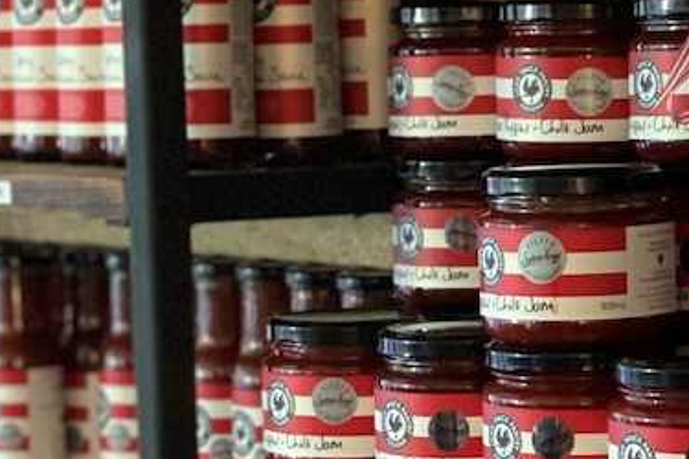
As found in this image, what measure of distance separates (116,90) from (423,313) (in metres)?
0.40

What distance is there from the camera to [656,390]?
5.07ft

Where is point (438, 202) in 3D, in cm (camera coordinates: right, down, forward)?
(8, -2, 181)

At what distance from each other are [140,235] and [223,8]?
0.22m

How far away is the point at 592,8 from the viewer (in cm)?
170

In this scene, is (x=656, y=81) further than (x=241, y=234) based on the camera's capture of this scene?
No

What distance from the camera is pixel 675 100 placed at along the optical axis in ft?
5.32

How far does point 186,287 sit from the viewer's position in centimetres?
197

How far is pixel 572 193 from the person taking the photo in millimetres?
1624

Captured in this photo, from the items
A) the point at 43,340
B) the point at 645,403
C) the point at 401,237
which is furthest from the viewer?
the point at 43,340

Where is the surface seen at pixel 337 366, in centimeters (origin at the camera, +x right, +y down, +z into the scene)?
(-1, 11, 183)

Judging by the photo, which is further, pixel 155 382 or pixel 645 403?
pixel 155 382

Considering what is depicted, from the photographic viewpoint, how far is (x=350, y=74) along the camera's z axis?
2.07 m

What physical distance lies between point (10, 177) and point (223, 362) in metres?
0.28

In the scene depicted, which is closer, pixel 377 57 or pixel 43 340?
pixel 377 57

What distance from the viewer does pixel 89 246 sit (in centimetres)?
268

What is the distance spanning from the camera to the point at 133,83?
1.93 meters

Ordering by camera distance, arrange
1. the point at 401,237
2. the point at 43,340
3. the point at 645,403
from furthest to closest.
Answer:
the point at 43,340, the point at 401,237, the point at 645,403

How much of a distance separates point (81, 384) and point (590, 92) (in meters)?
0.91

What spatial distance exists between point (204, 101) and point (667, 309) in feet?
1.72

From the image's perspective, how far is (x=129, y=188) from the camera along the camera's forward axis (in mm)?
1955

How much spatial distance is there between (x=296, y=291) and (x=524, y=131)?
458mm

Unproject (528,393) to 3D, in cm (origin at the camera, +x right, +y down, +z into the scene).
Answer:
(13, 12, 163)
